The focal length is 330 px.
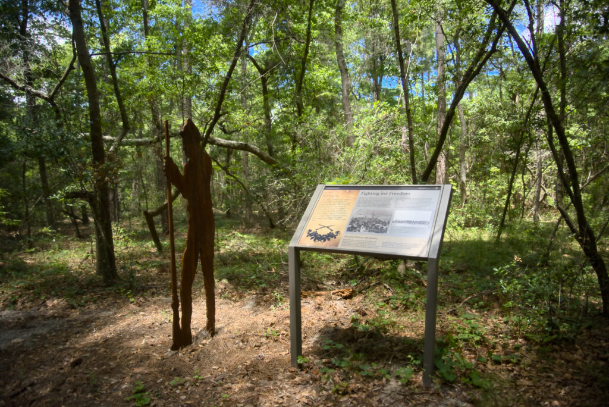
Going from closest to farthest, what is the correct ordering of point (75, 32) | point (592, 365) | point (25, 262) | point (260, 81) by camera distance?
point (592, 365) → point (75, 32) → point (25, 262) → point (260, 81)

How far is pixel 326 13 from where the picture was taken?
907cm

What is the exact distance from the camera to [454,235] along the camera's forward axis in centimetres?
927

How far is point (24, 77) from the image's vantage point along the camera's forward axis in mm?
7426

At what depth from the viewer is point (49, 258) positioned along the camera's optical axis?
9.01 m

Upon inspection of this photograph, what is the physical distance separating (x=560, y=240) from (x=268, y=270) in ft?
17.3

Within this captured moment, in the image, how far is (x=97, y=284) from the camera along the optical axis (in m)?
6.84

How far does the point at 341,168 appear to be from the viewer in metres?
7.31

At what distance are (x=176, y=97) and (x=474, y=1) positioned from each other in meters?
7.82

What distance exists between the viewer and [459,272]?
612 cm

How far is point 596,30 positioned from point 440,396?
491 cm

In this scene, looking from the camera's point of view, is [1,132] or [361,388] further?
[1,132]

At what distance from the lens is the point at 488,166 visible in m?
15.8

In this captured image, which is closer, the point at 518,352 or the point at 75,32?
the point at 518,352

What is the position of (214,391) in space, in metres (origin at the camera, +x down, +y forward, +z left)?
(1.78, 3.17, 0.85)

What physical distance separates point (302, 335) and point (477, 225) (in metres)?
8.49

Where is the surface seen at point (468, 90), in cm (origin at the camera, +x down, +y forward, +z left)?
(-644, 1912, -939)

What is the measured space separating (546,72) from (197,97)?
877 cm

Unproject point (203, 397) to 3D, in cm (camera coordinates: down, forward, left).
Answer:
(179, 310, 93)

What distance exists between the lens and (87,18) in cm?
838

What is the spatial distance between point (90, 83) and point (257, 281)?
5113 millimetres

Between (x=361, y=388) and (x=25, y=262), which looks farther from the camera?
(x=25, y=262)

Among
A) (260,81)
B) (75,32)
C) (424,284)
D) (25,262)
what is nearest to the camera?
(424,284)
